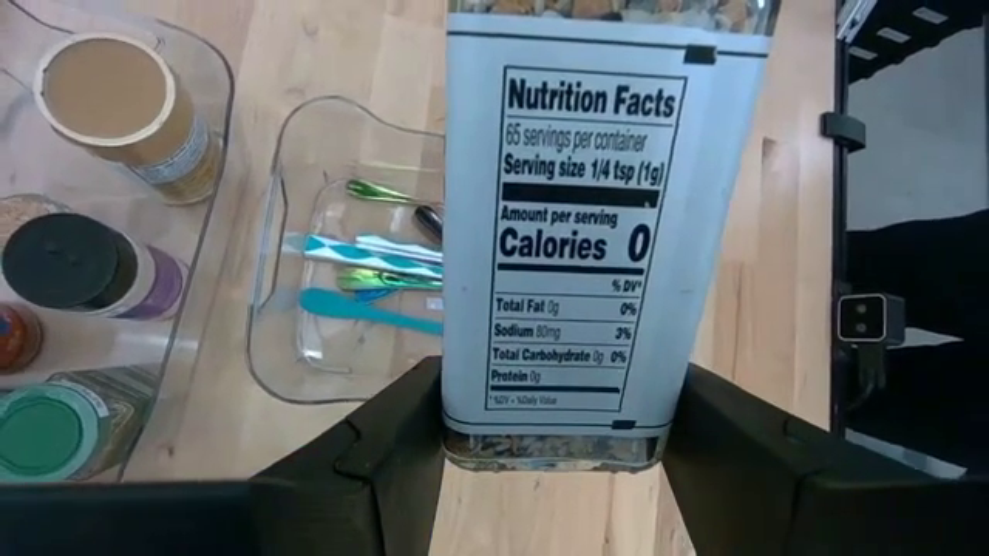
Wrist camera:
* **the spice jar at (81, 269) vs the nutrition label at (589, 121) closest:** the nutrition label
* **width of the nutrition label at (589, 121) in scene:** 2.3 cm
